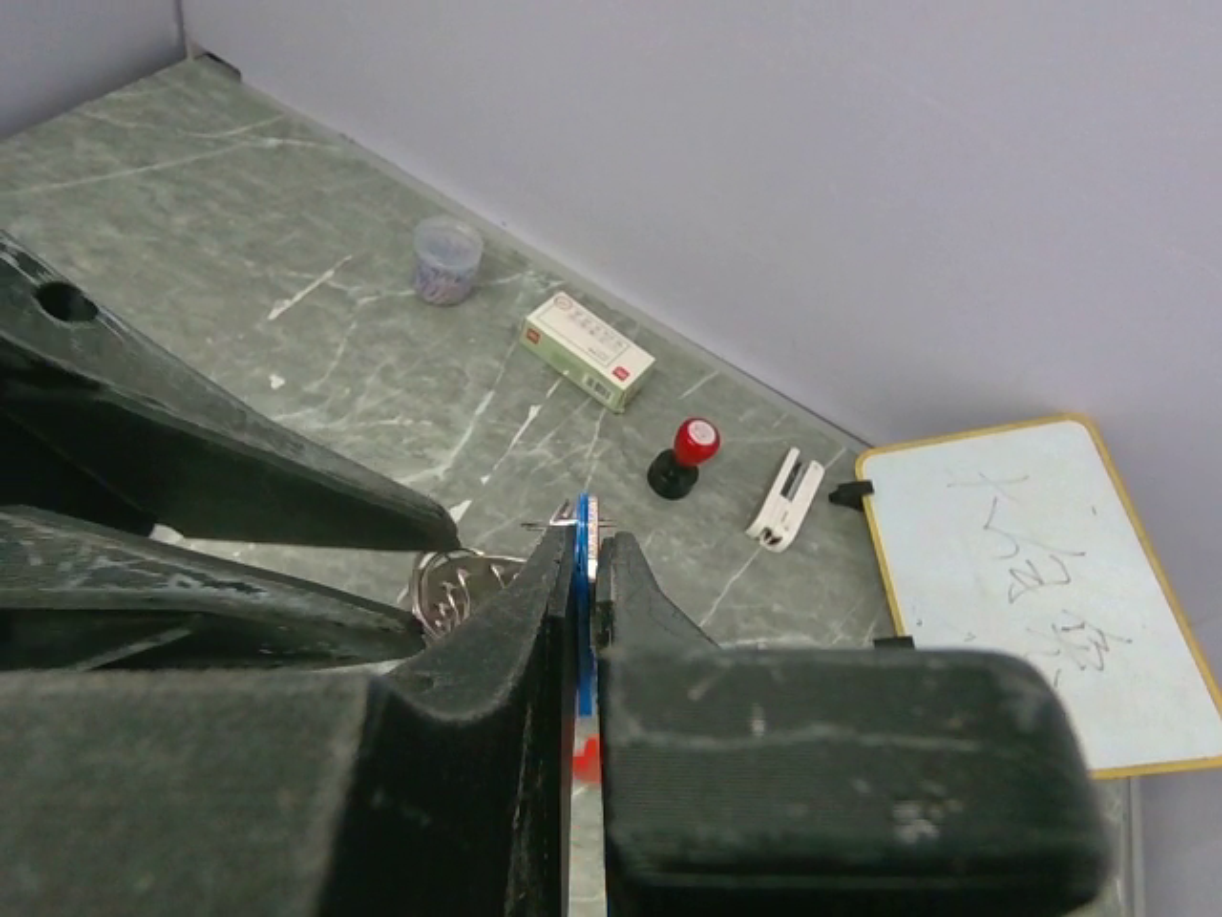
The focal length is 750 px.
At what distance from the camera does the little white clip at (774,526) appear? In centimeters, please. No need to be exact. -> The depth is 63 centimeters.
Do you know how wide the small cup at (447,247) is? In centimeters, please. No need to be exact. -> It measures about 5 centimeters.
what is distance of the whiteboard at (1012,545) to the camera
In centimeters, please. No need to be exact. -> 63 centimeters.
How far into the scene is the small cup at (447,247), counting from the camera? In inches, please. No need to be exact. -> Estimated at 26 inches.
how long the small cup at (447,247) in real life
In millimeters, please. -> Roughly 77 millimeters at its longest.
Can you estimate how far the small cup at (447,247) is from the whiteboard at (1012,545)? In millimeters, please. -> roughly 549 millimeters
